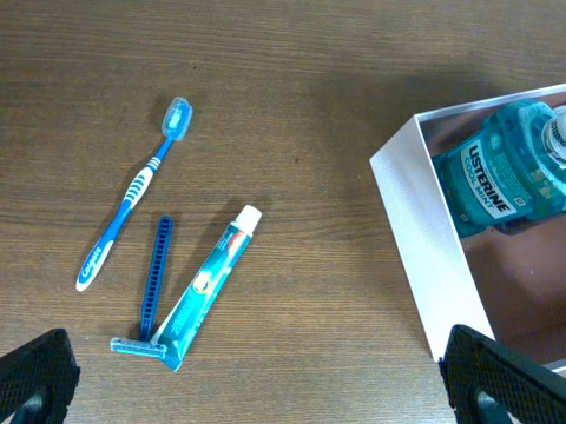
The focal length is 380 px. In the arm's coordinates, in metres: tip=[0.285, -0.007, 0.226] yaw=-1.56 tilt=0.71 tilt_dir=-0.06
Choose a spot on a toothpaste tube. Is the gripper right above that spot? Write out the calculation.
Toothpaste tube: pixel (176, 333)
Going straight down, the gripper lands at: (242, 320)
Error right in the picture ~ -0.052 m
Error up in the picture ~ -0.010 m
Picture right, in the arm's axes = (cos(yaw), sin(yaw)) = (cos(-1.56), sin(-1.56)) = (0.011, -1.000)
Picture up, in the arm's axes = (-sin(yaw), cos(yaw)) = (1.000, 0.011)
Move = error right * picture right + error up * picture up = -0.052 * (0.011, -1.000) + (-0.010) * (1.000, 0.011) = (-0.011, 0.052) m
New position = tip + move = (0.285, -0.007) + (-0.011, 0.052) = (0.274, 0.045) m
Length of the move = sqrt((-0.011)**2 + 0.052**2) = 0.053 m
Lined up (within 0.02 m)? 0.053 >= 0.02, so no
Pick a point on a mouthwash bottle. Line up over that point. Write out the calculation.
Mouthwash bottle: pixel (512, 176)
Going straight down, the gripper lands at: (242, 320)
Error right in the picture ~ 0.166 m
Error up in the picture ~ 0.092 m
Picture right, in the arm's axes = (cos(yaw), sin(yaw)) = (cos(-1.56), sin(-1.56)) = (0.011, -1.000)
Picture up, in the arm's axes = (-sin(yaw), cos(yaw)) = (1.000, 0.011)
Move = error right * picture right + error up * picture up = 0.166 * (0.011, -1.000) + 0.092 * (1.000, 0.011) = (0.094, -0.165) m
New position = tip + move = (0.285, -0.007) + (0.094, -0.165) = (0.379, -0.172) m
Length of the move = sqrt(0.094**2 + (-0.165)**2) = 0.190 m
Lined up to begin with (within 0.02 m)? 0.190 >= 0.02, so no
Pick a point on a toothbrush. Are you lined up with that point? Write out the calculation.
Toothbrush: pixel (179, 113)
Going straight down, the gripper lands at: (242, 320)
Error right in the picture ~ -0.060 m
Error up in the picture ~ 0.177 m
Picture right, in the arm's axes = (cos(yaw), sin(yaw)) = (cos(-1.56), sin(-1.56)) = (0.011, -1.000)
Picture up, in the arm's axes = (-sin(yaw), cos(yaw)) = (1.000, 0.011)
Move = error right * picture right + error up * picture up = -0.060 * (0.011, -1.000) + 0.177 * (1.000, 0.011) = (0.176, 0.062) m
New position = tip + move = (0.285, -0.007) + (0.176, 0.062) = (0.461, 0.055) m
Length of the move = sqrt(0.176**2 + 0.062**2) = 0.187 m
Lined up (within 0.02 m)? 0.187 >= 0.02, so no
